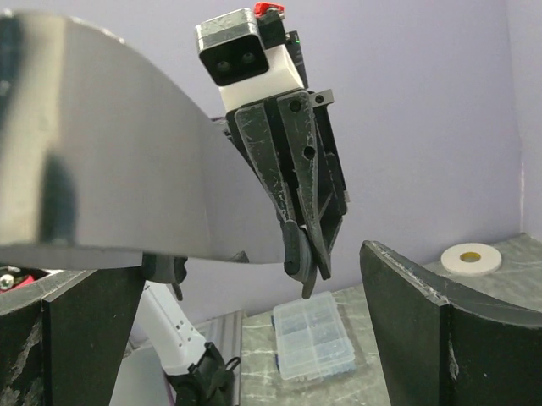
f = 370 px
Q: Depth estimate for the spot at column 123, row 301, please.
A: 12.6 centimeters, roughly.
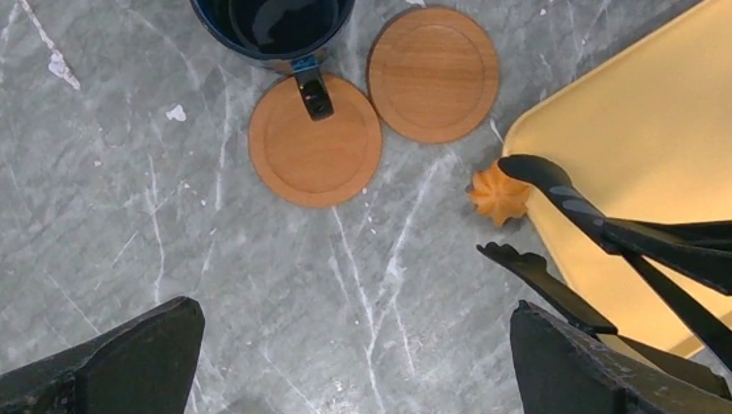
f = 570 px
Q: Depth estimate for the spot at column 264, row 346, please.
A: 40.7 centimeters, roughly.
